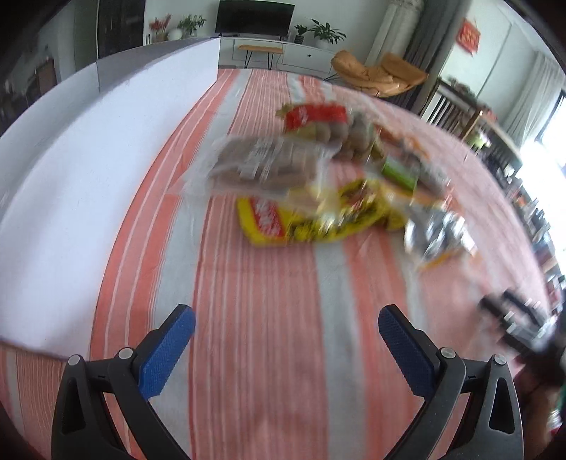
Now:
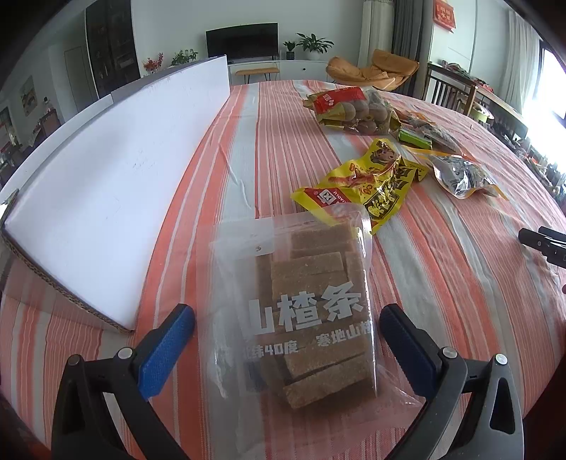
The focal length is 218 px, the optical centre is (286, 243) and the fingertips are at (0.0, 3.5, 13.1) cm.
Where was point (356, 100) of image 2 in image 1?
[335, 121]
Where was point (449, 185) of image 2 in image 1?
[418, 250]
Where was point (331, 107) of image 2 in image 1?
[303, 125]
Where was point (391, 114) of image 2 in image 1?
[373, 144]
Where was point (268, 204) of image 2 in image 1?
[213, 251]
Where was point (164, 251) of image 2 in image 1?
[110, 289]
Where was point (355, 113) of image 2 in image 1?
[329, 137]
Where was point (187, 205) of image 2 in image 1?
[135, 235]
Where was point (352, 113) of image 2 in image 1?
[325, 137]
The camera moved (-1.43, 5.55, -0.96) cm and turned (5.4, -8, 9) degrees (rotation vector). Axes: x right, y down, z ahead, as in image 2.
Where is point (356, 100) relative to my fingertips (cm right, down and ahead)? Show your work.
Match in image 1: (335, 121)
Lens distortion: too large to triangulate
Depth ≈ 21.5 cm
Right of the camera ≈ 8.6 cm
Down from the camera ≈ -17.6 cm
Offset = (right, down, depth) - fingertips = (8.6, -17.6, 21.5) - (0.0, 3.5, 13.1) = (8.6, -21.1, 8.4) cm
Would the fingertips close on that exact spot? no
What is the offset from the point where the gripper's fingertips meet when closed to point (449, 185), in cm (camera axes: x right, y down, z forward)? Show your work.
Match in image 1: (418, 250)
Lens distortion: too large to triangulate
Depth ≈ 16.3 cm
Right of the camera ≈ 15.8 cm
Down from the camera ≈ -5.6 cm
Offset = (right, down, depth) - fingertips = (15.8, -5.6, 16.3) - (0.0, 3.5, 13.1) = (15.8, -9.1, 3.2) cm
Would the fingertips close on that exact spot? no
